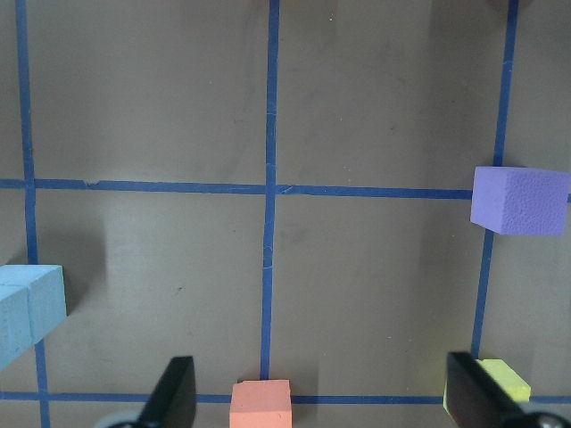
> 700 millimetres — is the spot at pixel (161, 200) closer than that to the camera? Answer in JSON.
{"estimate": true}
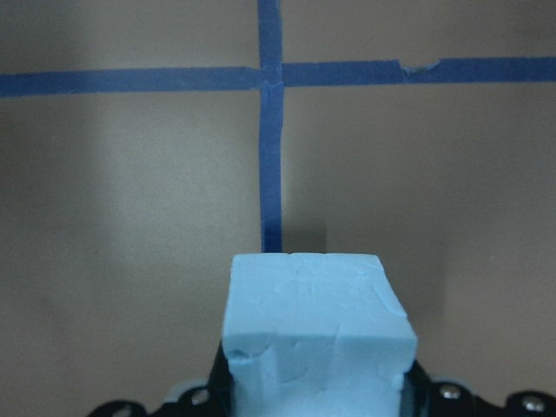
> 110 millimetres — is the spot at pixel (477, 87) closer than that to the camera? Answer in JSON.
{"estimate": false}
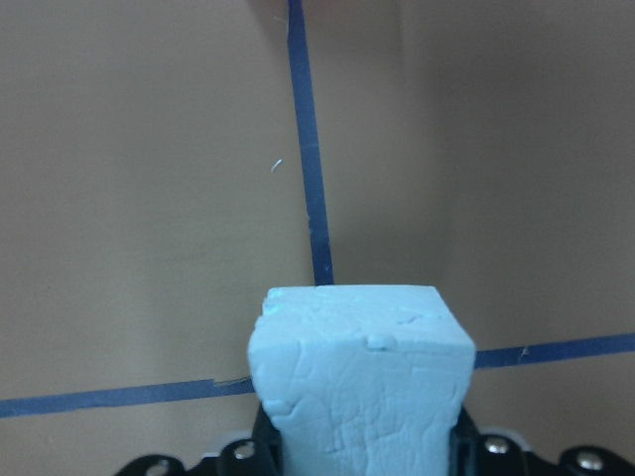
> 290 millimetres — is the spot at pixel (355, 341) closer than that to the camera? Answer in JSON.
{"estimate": true}
